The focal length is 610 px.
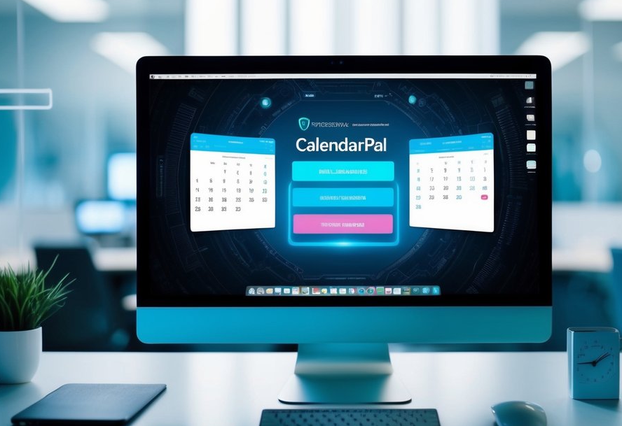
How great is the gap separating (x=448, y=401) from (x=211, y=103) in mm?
701

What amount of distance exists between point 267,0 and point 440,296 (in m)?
2.79

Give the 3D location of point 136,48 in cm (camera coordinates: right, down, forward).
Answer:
(-119, -113, 429)

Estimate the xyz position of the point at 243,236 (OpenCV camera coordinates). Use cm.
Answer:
(-13, 5, 115)

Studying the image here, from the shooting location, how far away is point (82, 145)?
4329mm

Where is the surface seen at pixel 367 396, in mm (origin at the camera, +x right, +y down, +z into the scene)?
(100, 324, 1062)

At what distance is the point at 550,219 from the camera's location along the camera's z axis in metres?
1.12

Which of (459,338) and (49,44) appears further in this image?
(49,44)

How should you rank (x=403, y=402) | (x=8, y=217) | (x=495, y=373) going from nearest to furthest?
(x=403, y=402), (x=495, y=373), (x=8, y=217)

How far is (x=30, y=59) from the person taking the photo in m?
3.94

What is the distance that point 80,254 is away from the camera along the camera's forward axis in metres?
3.06

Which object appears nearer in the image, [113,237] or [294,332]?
[294,332]

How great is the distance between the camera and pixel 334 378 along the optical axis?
117 cm

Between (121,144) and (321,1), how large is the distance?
6.29ft

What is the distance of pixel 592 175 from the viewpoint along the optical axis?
410 cm

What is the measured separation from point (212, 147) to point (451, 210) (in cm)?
46

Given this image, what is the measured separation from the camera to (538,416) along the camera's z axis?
2.94ft

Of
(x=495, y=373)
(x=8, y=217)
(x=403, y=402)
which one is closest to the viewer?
(x=403, y=402)

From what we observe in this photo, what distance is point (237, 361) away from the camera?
55.3 inches

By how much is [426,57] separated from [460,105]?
0.36 feet

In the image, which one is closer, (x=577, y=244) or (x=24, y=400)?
(x=24, y=400)

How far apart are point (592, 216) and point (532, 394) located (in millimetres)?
3371

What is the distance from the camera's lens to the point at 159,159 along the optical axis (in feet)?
3.82
